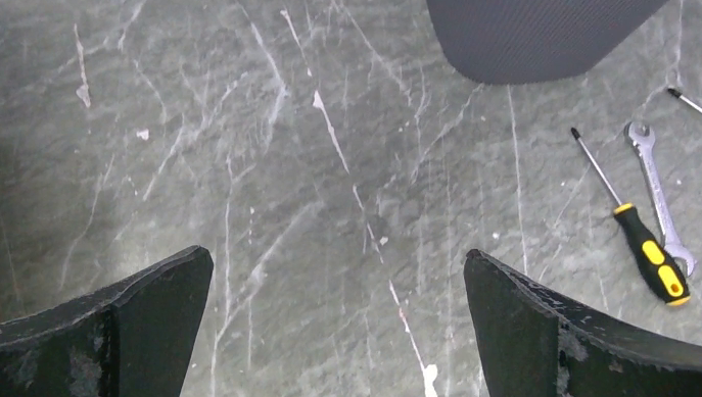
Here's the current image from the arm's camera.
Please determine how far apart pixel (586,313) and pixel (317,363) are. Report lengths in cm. 32.3 cm
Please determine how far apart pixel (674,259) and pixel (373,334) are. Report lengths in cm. 29.6 cm
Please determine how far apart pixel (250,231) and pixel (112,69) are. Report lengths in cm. 23.1 cm
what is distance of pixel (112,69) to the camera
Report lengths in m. 0.461 m
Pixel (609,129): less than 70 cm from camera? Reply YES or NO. YES
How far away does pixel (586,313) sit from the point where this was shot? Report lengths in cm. 9.0 cm
